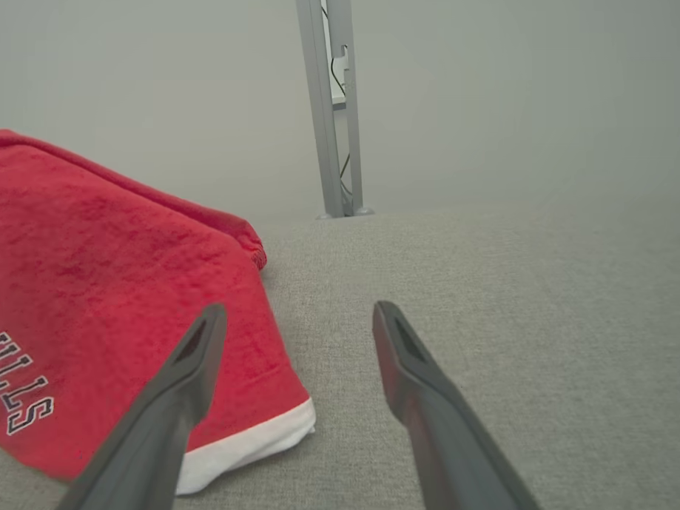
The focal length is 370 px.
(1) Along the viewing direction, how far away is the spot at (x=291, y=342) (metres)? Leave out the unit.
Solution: 0.21
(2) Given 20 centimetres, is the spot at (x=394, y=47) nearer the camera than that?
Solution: no
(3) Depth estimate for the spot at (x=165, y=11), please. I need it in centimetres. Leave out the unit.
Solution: 51
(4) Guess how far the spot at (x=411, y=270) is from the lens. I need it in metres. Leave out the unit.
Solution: 0.27
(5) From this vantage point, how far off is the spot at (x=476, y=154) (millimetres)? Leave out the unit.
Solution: 623
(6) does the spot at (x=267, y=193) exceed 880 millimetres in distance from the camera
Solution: no
